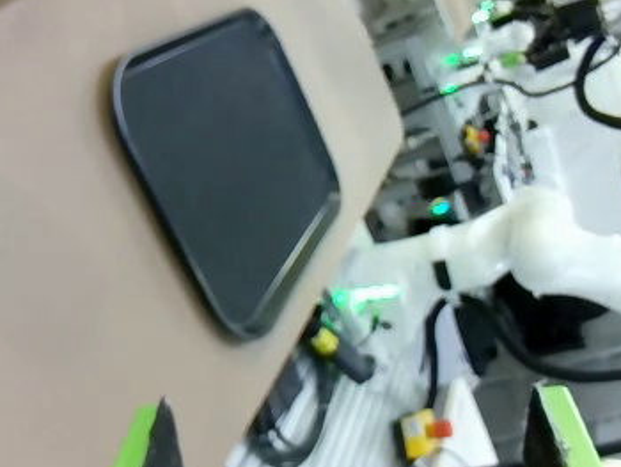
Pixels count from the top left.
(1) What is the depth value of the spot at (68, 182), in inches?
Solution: 16.3 in
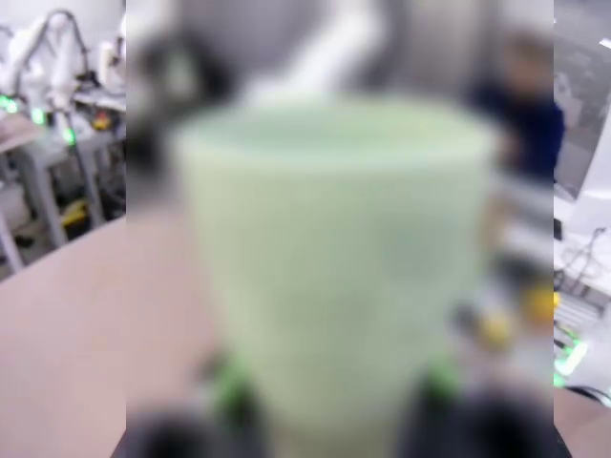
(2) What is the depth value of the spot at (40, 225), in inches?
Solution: 81.4 in
